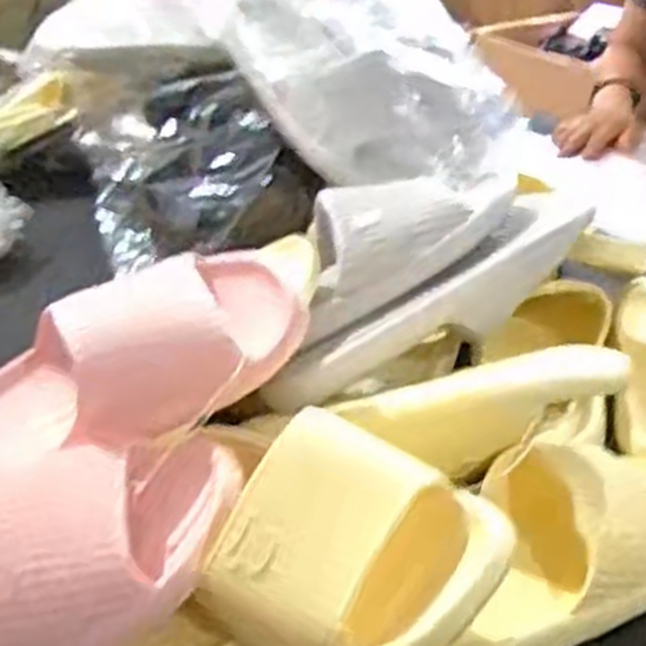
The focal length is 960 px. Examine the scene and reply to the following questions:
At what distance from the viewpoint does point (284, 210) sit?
0.90 m

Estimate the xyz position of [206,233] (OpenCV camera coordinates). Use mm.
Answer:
(-106, -84, 914)

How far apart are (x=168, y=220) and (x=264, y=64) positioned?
0.572 ft

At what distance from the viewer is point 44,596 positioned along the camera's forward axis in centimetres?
46.7

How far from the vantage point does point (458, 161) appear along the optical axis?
880 mm

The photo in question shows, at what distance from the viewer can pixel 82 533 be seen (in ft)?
1.56

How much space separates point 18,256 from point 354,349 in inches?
17.13

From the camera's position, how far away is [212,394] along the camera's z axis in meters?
0.54

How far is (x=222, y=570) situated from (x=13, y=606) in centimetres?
9.6

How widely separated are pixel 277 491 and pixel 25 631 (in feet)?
0.44

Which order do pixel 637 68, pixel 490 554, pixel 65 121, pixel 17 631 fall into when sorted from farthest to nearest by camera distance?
1. pixel 637 68
2. pixel 65 121
3. pixel 17 631
4. pixel 490 554

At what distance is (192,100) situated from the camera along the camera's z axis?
95.1 cm

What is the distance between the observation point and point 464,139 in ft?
2.92

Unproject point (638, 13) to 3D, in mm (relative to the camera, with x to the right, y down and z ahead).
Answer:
(475, -469, 1397)

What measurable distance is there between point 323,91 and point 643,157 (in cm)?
47.1

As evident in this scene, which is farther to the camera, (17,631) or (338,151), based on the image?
(338,151)

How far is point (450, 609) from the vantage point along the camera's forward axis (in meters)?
0.41

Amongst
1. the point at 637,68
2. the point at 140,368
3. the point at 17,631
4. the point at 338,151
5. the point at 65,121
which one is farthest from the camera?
the point at 637,68

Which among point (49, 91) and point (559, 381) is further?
point (49, 91)

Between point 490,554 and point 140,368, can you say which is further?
point 140,368

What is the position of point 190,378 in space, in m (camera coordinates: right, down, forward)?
(-0.071, 0.030, 0.534)

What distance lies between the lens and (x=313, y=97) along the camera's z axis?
0.86 m

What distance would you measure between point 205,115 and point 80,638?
0.58 m
